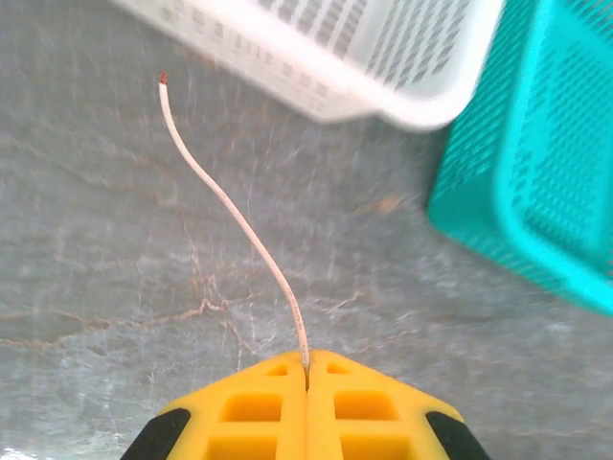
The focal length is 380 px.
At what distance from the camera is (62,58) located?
0.720 feet

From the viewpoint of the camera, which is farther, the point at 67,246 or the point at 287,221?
the point at 287,221

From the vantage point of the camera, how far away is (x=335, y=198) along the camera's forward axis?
273mm

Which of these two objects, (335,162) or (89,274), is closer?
(89,274)

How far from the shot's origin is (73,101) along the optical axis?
219 mm

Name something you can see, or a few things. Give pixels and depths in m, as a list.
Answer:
- white basket (383, 57): 0.259 m

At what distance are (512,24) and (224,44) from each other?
0.19 meters

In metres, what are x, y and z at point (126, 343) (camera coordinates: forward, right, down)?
(0.214, -0.100, 0.064)

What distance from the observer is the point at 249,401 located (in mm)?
72

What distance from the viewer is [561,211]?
35.2 cm

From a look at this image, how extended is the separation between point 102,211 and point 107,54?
98 mm

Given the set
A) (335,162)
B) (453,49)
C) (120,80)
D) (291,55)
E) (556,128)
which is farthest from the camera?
(556,128)

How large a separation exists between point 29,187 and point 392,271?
9.35 inches

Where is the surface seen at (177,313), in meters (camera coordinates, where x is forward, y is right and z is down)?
(0.225, -0.074, 0.050)

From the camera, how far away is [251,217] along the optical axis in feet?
0.82

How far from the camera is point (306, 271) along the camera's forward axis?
25.8 centimetres

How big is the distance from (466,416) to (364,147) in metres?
0.22

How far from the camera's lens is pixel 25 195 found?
205mm
